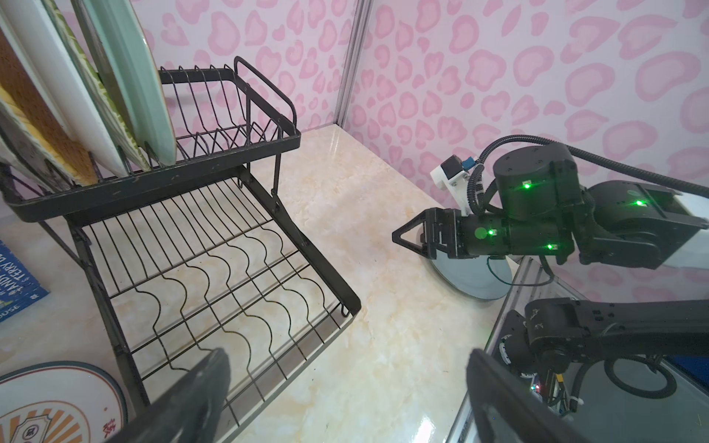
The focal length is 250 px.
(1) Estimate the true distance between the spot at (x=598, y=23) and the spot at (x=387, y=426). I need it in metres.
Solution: 0.752
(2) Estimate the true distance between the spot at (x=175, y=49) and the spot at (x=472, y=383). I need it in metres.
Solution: 0.643
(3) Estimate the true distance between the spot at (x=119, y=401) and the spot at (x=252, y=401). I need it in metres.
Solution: 0.153
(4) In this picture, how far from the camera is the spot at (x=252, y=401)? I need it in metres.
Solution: 0.342
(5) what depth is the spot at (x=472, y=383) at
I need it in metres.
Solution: 0.090
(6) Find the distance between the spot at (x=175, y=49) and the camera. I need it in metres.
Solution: 0.473
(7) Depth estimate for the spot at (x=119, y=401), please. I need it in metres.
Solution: 0.297
